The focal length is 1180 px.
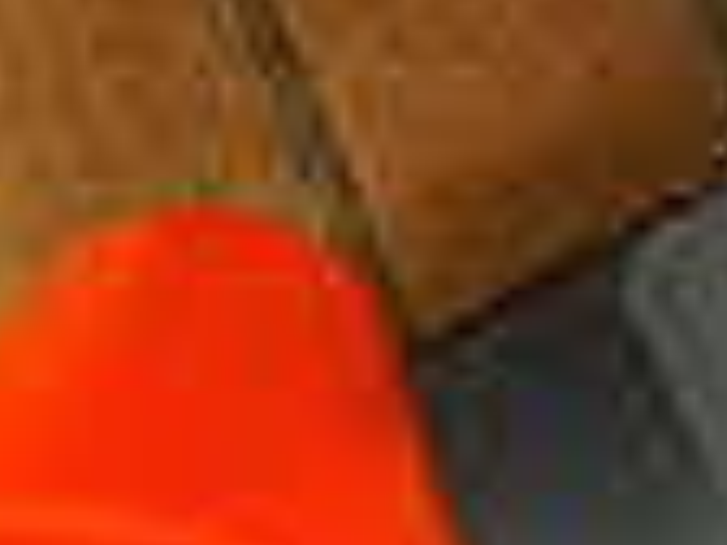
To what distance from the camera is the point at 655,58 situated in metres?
0.805

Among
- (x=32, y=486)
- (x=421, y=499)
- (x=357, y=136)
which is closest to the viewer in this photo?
(x=32, y=486)

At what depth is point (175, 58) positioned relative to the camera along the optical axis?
3.319 feet

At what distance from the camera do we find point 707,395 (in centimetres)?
55.1

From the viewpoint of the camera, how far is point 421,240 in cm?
91.4

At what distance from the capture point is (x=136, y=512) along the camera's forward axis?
10.6cm

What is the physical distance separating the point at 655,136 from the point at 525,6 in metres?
0.130

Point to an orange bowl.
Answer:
[97,499]

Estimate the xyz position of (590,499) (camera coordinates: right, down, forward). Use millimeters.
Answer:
(110, 111, 604)

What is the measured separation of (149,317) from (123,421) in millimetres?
27

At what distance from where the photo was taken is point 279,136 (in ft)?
3.170

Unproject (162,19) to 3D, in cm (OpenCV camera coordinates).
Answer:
(-17.8, -22.4, 101.2)

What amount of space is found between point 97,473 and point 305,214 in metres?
0.855

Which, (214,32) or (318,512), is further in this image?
(214,32)

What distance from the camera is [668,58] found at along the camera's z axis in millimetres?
800

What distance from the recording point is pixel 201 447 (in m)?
0.118

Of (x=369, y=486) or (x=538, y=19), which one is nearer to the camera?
(x=369, y=486)

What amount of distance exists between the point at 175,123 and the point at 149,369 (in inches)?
35.97
